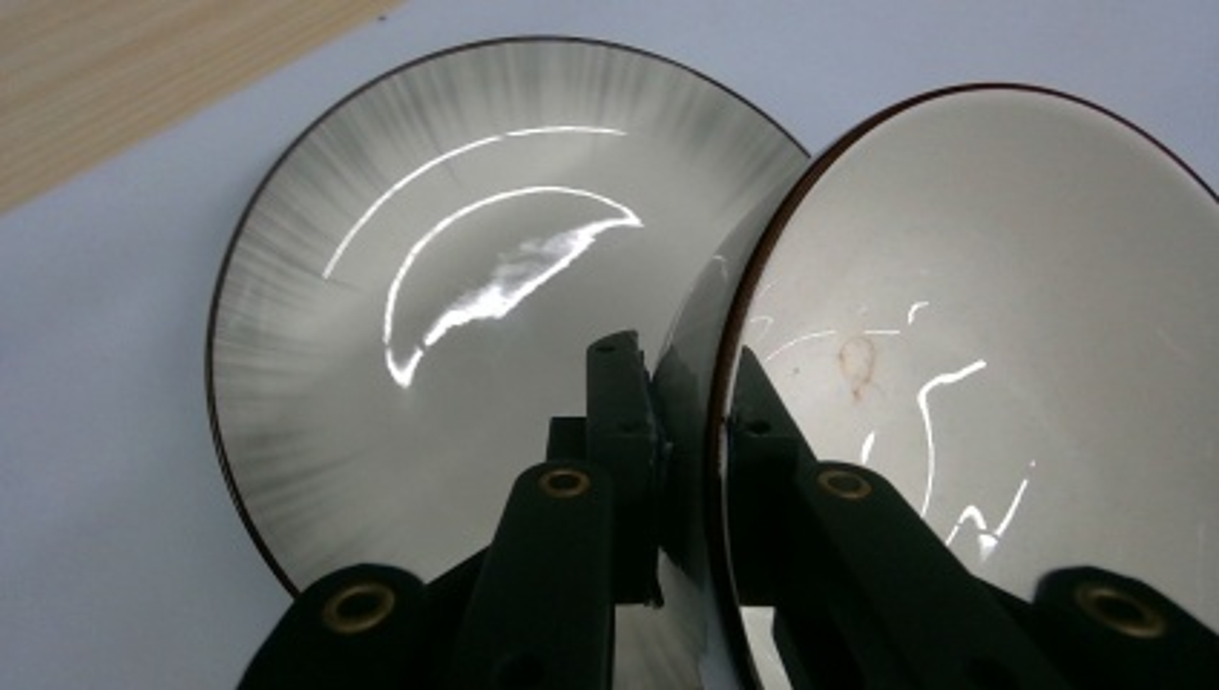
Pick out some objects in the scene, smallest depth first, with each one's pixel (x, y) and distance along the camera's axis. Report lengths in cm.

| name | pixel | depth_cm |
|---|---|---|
| white ceramic plate | [996, 303] | 15.5 |
| white ceramic plate | [403, 309] | 17.7 |

